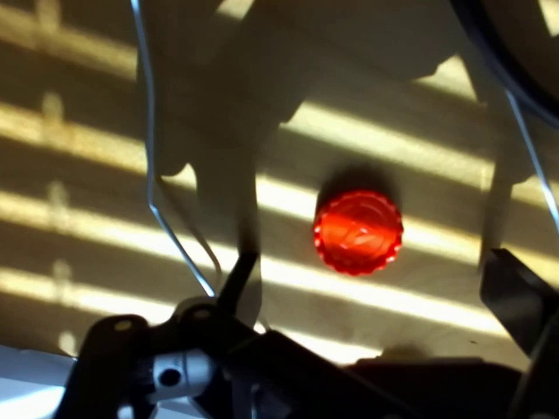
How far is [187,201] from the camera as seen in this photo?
14.5 cm

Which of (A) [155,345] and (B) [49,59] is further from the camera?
(B) [49,59]

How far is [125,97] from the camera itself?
133 mm

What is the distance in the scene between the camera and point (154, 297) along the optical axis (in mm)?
155

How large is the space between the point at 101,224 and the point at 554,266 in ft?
0.549

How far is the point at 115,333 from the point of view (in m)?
0.104

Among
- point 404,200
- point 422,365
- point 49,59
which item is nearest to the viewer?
point 422,365

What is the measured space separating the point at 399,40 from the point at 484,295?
98 millimetres

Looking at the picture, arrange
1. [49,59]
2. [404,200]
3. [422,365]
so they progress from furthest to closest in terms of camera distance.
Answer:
[404,200], [49,59], [422,365]

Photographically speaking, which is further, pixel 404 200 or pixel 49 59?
pixel 404 200

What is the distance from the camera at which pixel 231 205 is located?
14.6 centimetres

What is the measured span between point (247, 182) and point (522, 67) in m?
0.095

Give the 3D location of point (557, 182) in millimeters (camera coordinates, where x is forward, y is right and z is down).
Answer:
(152, 101, -10)

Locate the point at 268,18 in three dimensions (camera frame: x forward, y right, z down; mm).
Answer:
(129, -3, -57)

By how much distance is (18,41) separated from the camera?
12.7 centimetres

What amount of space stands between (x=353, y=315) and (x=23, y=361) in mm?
121

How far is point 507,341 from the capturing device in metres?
0.171

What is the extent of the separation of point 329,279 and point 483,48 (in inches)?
3.61

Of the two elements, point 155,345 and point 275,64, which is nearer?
point 155,345

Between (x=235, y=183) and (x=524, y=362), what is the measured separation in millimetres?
141

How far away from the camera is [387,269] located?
0.517ft

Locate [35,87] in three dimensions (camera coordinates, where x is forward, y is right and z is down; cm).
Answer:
(13.1, -7.3, -3.7)

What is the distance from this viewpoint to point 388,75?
136 millimetres
